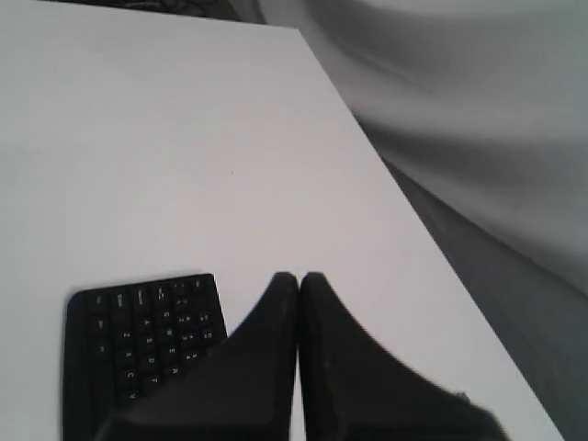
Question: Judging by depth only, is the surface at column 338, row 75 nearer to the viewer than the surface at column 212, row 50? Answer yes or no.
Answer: No

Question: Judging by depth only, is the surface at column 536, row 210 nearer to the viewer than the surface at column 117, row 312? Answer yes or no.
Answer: No

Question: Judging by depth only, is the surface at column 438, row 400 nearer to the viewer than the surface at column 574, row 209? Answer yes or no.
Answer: Yes

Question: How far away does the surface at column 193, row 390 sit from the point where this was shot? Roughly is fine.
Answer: 6 cm

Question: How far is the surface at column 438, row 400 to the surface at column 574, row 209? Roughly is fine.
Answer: 74 cm

